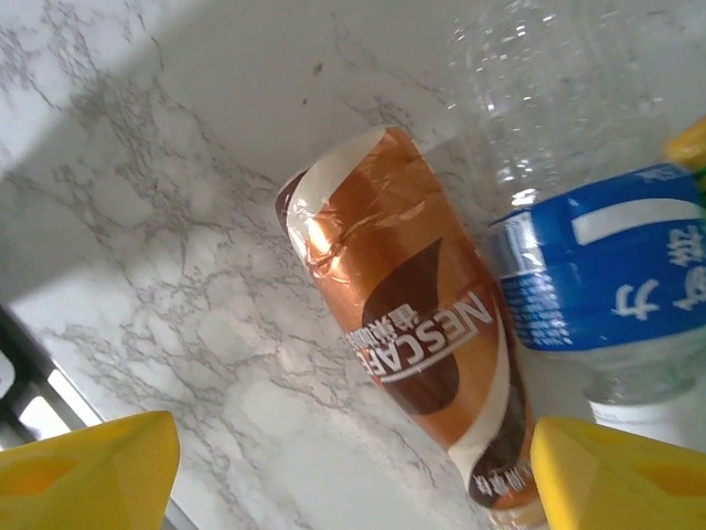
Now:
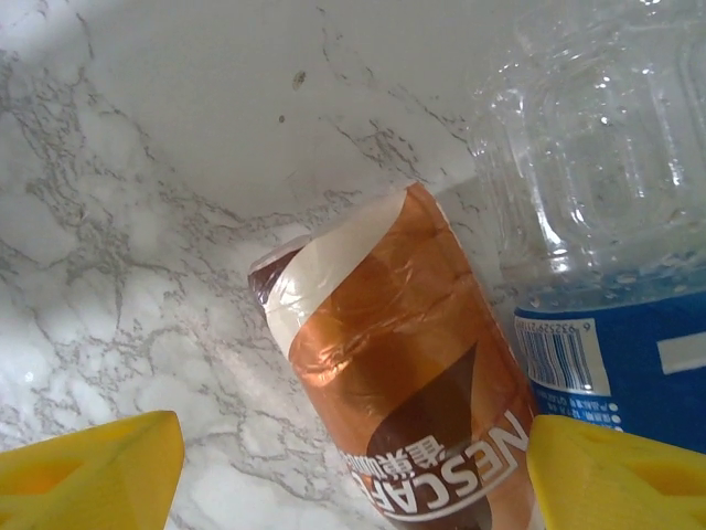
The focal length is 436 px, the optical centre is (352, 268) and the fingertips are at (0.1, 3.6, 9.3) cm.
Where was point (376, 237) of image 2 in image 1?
[360, 157]
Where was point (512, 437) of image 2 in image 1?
[473, 310]
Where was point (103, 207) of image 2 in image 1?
[171, 180]
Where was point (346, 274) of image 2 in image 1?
[338, 184]
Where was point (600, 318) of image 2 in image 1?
[533, 210]
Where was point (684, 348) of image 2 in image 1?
[591, 222]
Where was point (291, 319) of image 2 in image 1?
[302, 224]
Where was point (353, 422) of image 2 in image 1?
[350, 299]
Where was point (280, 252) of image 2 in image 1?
[293, 175]
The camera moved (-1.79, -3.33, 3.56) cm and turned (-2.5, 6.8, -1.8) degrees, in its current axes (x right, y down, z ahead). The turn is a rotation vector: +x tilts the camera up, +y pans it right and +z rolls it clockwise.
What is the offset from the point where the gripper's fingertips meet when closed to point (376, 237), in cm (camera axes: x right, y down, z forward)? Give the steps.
Same point in image 1: (360, 157)
Lens distortion: small
Without the rotation = (360, 157) rotated by (2.5, -6.8, 1.8) degrees = (312, 135)
Parallax in y = 135 - 237 = -102 px
Pixels from centre = 135 - 268 = -133 px
Depth = (focal length × move down - pixels from centre × move ahead) / parallax = (436 × (-3.33) - (-133) × 3.56) / (-102) = (-1451.88 - (-473.48)) / (-102) = -978.4 / (-102) = 9.6 cm
Right of the camera = (x - centre x) × depth / focal length = (376 - 352) × 9.6 / 436 = 0.5 cm
Down from the camera = (y - centre y) × depth / focal length = (237 - 268) × 9.6 / 436 = -0.7 cm
Offset = (right, down, depth) - fingertips = (0.5, -0.7, 9.6) - (0.1, 3.6, 9.3) = (0.4, -4.3, 0.3) cm
Between the fingers? no
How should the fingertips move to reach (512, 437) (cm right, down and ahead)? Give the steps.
Same point in image 1: (473, 310)
Lens distortion: small
Without the rotation = (473, 310) rotated by (2.5, -6.8, 1.8) degrees = (417, 293)
Parallax in y = 293 - 437 = -144 px
Pixels from centre = 293 - 268 = 25 px
Depth = (focal length × move down - pixels from centre × move ahead) / parallax = (436 × (-3.33) - 25 × 3.56) / (-144) = (-1451.88 - 89) / (-144) = -1540.88 / (-144) = 10.7 cm
Right of the camera = (x - centre x) × depth / focal length = (512 - 352) × 10.7 / 436 = 3.9 cm
Down from the camera = (y - centre y) × depth / focal length = (437 - 268) × 10.7 / 436 = 4.1 cm
Offset = (right, down, depth) - fingertips = (3.9, 4.1, 10.7) - (0.1, 3.6, 9.3) = (3.8, 0.5, 1.4) cm
Between the fingers? maybe
